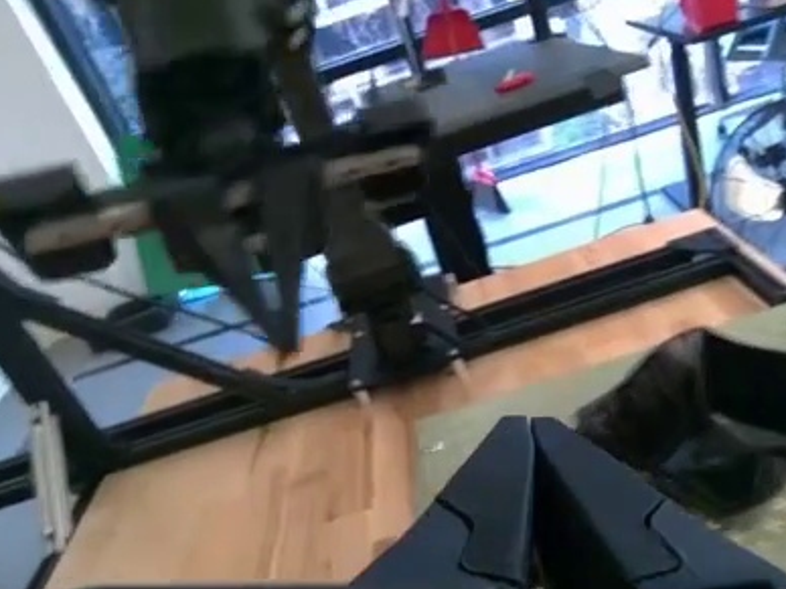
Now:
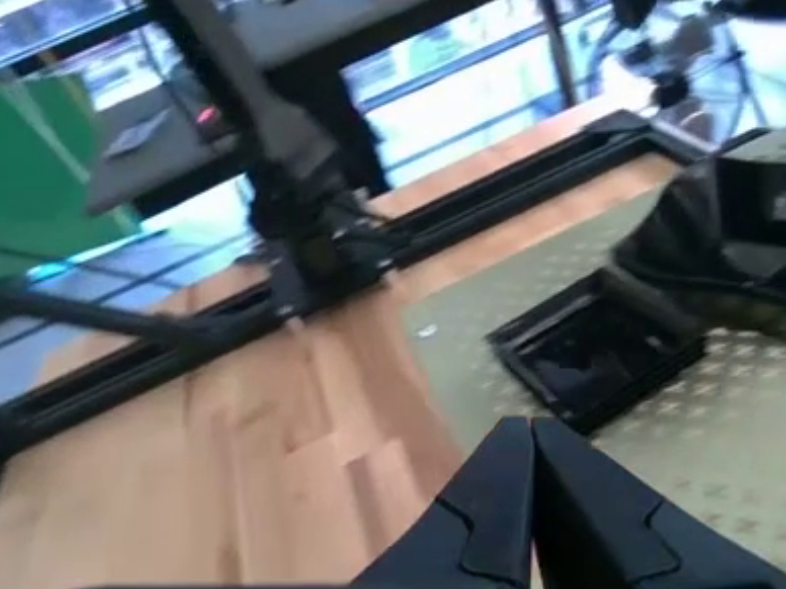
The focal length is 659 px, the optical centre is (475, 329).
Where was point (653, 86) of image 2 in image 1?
[779, 189]
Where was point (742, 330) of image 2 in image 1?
[707, 508]
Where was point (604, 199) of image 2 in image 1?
[674, 319]
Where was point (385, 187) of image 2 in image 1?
[484, 269]
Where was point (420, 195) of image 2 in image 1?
[504, 287]
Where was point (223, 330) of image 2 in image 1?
[300, 392]
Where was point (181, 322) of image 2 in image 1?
[265, 379]
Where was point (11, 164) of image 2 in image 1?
hidden
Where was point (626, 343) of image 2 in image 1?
hidden
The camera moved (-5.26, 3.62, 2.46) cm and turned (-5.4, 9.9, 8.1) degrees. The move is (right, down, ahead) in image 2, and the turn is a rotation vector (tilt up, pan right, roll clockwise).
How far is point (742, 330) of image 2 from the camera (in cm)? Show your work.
Match in image 1: (707, 508)
Lens distortion: small
Without the rotation = (707, 508) rotated by (5.4, -9.9, -8.1) degrees = (599, 412)
Parallax in x = 599 − 742 = -143 px
Pixels from centre = 599 − 475 = 124 px
Depth = (focal length × move right − pixels from centre × move ahead) ÷ parallax = (659 × (-5.26) − 124 × 2.46) ÷ (-143) = (-3466.34 − 305.04) ÷ (-143) = -3771.38 ÷ (-143) = 26.4 cm
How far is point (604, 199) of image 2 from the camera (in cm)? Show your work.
Match in image 1: (674, 319)
Lens distortion: small
Without the rotation = (674, 319) rotated by (5.4, -9.9, -8.1) degrees = (549, 239)
Parallax in x = 549 − 604 = -55 px
Pixels from centre = 549 − 475 = 74 px
Depth = (focal length × move right − pixels from centre × move ahead) ÷ parallax = (659 × (-5.26) − 74 × 2.46) ÷ (-55) = (-3466.34 − 182.04) ÷ (-55) = -3648.38 ÷ (-55) = 66.3 cm
